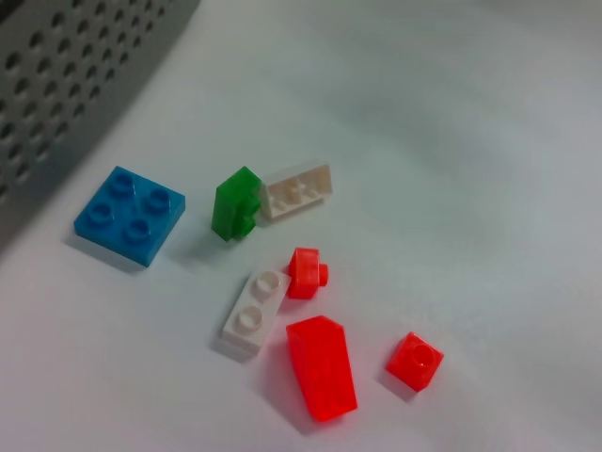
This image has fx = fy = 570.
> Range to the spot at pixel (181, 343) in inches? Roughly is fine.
8
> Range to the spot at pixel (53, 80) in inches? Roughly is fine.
7
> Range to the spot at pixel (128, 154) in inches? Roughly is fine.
10
